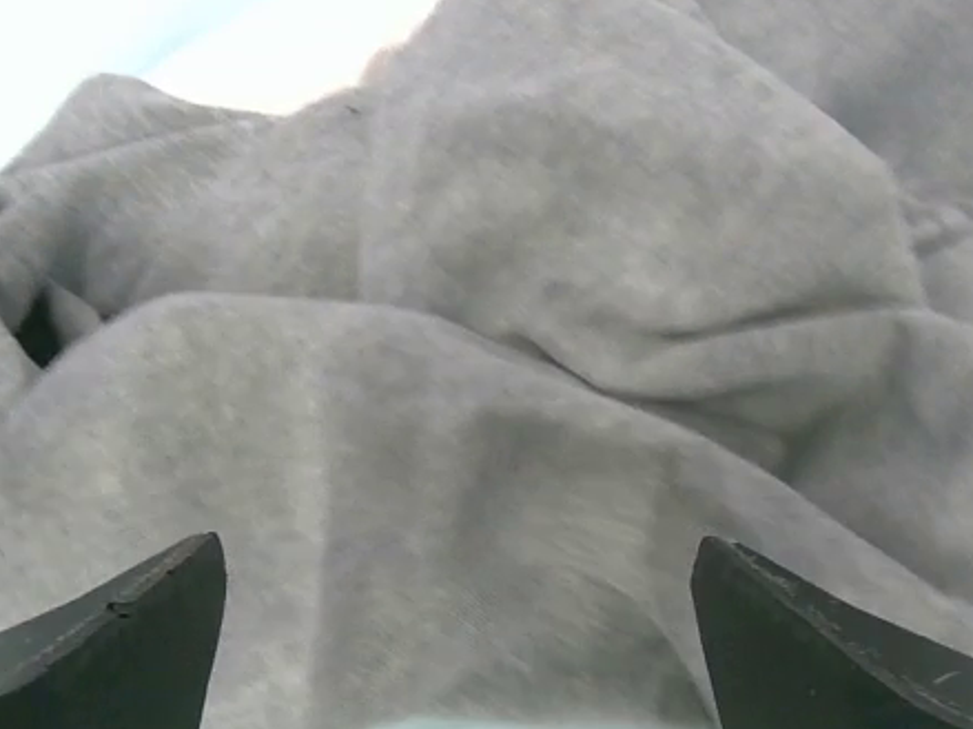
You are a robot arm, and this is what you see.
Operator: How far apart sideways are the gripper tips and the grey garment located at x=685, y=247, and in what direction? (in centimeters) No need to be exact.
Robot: Right 5 cm.
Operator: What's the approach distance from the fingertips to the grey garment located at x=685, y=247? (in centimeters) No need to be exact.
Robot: Roughly 8 cm.
